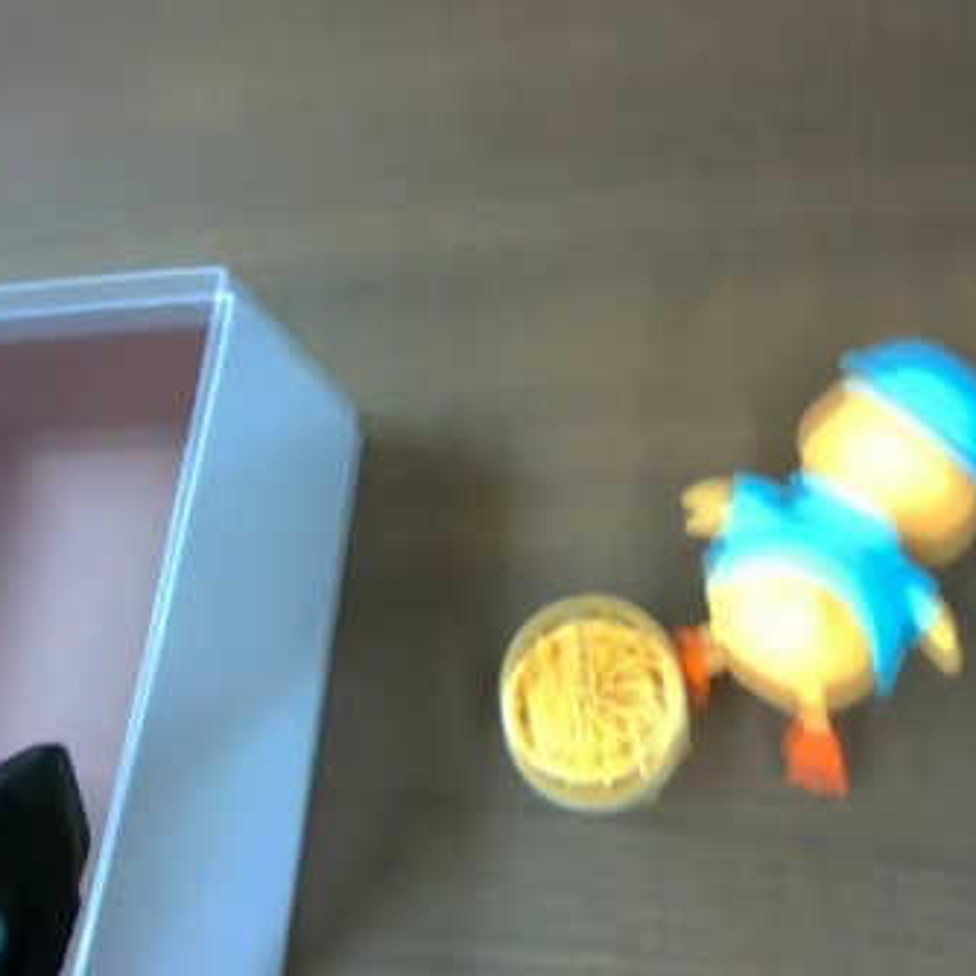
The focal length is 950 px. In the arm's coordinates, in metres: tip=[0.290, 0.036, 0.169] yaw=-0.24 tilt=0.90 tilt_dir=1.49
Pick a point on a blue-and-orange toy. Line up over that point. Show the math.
Blue-and-orange toy: pixel (825, 600)
Going straight down, the gripper lands at: (693, 867)
Offset right in the picture ≈ 0.039 m
Offset up in the picture ≈ 0.058 m
Picture right, in the arm's axes = (cos(yaw), sin(yaw)) = (cos(-0.24), sin(-0.24)) = (0.971, -0.238)
Picture up, in the arm's axes = (-sin(yaw), cos(yaw)) = (0.238, 0.971)
Move = offset right × picture right + offset up × picture up = 0.039 × (0.971, -0.238) + 0.058 × (0.238, 0.971) = (0.052, 0.047) m
Target = tip + move = (0.290, 0.036) + (0.052, 0.047) = (0.342, 0.083) m
Distance to move = √(0.052² + 0.047²) = 0.070 m
Lined up to begin with (within 0.02 m)? 0.070 ≥ 0.02, so no
